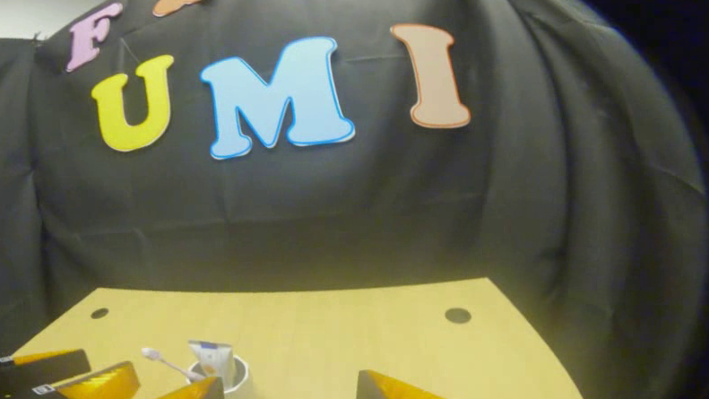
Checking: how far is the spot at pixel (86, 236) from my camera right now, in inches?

25.0 inches.

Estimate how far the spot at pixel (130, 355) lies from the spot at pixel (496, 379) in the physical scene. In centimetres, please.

62.2 centimetres.

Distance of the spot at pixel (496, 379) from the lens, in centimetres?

30.8 centimetres.

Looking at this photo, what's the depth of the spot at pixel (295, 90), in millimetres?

621 millimetres.

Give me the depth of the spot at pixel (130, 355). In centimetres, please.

32.3 centimetres.

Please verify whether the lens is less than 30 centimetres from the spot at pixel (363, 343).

No.

